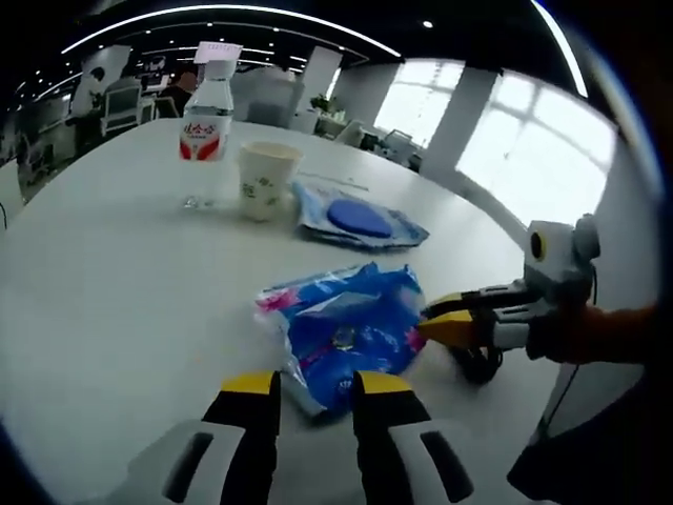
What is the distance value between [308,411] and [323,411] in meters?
0.014

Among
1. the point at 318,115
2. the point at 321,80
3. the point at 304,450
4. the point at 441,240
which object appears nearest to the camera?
the point at 304,450

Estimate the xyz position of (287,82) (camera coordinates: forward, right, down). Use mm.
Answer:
(808, -200, -898)

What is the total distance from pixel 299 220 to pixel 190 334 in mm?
172

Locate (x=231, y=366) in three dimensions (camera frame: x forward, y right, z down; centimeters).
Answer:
(12.5, -6.3, 6.6)

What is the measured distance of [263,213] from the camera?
0.248 meters

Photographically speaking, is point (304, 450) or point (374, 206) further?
point (374, 206)

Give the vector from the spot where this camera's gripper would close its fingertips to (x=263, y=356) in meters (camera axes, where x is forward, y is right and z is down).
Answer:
(0.014, -0.041, 0.011)

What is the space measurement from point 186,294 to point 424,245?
0.304m

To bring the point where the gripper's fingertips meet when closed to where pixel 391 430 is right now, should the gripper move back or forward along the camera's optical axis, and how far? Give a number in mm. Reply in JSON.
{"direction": "back", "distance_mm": 68}

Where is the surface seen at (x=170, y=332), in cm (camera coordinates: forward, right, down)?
(12.5, -11.2, 4.8)

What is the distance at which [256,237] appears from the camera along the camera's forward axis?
219 millimetres

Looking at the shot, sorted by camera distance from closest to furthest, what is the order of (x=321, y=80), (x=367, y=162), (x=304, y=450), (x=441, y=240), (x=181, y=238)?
(x=304, y=450)
(x=181, y=238)
(x=441, y=240)
(x=367, y=162)
(x=321, y=80)

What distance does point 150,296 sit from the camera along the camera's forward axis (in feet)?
0.446

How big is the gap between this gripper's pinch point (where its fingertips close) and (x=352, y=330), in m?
0.022

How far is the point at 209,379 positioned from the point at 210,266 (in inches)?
3.88

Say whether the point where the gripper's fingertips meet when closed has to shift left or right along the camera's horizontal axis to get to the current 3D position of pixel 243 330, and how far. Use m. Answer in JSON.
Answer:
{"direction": "left", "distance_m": 0.058}

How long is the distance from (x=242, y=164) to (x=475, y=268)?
1.229 ft

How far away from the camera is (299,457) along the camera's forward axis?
0.095 metres

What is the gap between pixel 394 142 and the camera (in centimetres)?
243.0

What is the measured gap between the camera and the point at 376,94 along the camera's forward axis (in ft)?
11.163

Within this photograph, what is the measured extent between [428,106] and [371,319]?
3.610m

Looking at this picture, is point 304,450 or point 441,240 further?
point 441,240

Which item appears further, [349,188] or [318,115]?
[318,115]

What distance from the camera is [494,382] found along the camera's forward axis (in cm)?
16.3

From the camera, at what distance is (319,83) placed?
12.292 ft

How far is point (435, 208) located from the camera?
1.510 feet
